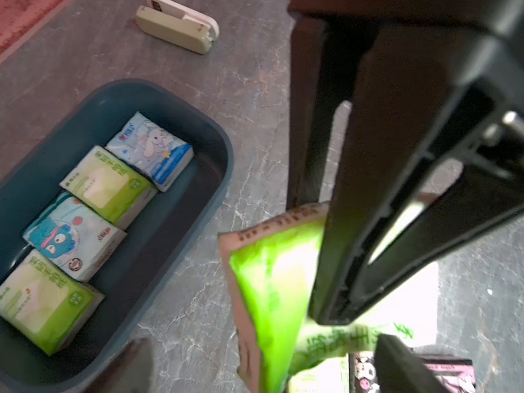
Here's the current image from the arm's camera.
Ignoring left-right and up-down, how far ahead of the fingers along the gripper's axis is the green packet at (41, 301)?
=> 11.9 cm
If the gripper were to line up with the green packet at (41, 301), would it shift left or right?
=> left
